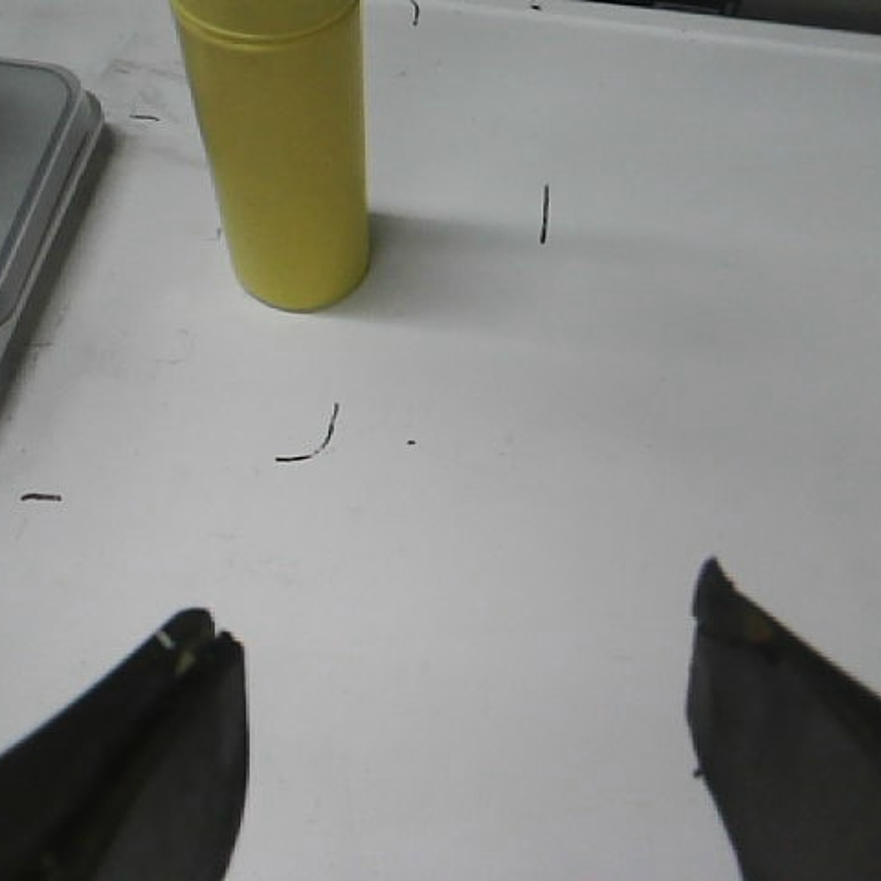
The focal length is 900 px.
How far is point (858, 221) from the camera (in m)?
0.462
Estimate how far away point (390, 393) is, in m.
0.397
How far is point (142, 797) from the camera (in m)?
0.084
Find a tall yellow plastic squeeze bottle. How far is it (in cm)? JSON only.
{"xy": [272, 65], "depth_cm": 29.8}
